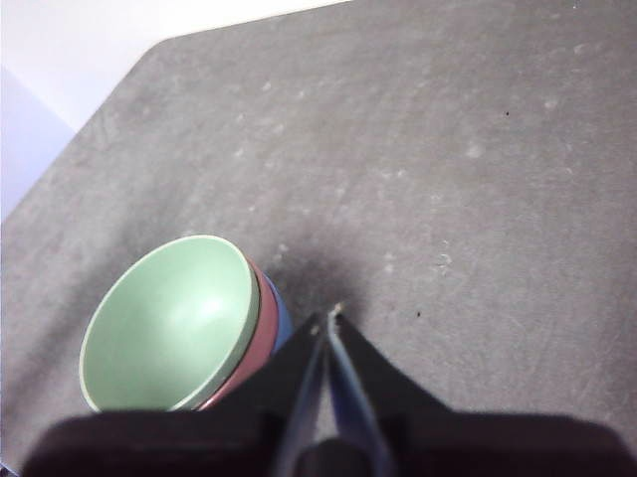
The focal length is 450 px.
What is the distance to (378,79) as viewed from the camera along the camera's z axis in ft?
1.919

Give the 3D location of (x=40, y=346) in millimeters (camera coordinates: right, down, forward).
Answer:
(-350, 134, 552)

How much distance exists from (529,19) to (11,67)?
118.1cm

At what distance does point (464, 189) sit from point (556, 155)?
8.5 cm

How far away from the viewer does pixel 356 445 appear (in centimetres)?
9.0

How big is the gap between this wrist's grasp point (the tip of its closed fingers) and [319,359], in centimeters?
2.0

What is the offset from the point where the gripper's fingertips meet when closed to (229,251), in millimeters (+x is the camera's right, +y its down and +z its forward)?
(-76, -14, 217)

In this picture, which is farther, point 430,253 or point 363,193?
point 363,193

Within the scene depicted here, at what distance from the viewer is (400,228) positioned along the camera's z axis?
0.434m

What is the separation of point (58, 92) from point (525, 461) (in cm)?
144.5

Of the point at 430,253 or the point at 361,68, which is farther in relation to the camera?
the point at 361,68

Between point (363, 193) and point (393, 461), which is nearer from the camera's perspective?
point (393, 461)

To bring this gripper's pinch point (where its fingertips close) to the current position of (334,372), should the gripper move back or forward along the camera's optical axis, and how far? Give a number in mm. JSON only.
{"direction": "back", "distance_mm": 22}

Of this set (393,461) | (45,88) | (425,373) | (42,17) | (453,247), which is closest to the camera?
(393,461)

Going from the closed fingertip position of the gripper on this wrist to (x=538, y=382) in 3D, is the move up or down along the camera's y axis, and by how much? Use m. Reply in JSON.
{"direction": "down", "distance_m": 0.075}

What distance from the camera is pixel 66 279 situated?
608 millimetres

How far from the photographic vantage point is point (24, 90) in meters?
1.093

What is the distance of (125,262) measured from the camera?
0.576 metres

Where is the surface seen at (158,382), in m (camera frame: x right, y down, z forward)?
(-0.137, 0.119, 0.369)

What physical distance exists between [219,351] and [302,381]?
12.51 inches

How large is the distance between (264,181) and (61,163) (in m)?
0.486

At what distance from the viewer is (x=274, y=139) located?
601 mm

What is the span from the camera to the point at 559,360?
1.035 ft

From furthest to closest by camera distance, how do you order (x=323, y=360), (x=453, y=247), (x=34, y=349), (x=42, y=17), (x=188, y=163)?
(x=42, y=17) > (x=188, y=163) > (x=34, y=349) > (x=453, y=247) > (x=323, y=360)

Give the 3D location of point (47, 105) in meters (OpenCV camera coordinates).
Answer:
(-0.733, -0.346, 1.183)

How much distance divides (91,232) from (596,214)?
0.626 m

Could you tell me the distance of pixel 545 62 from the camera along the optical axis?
0.482m
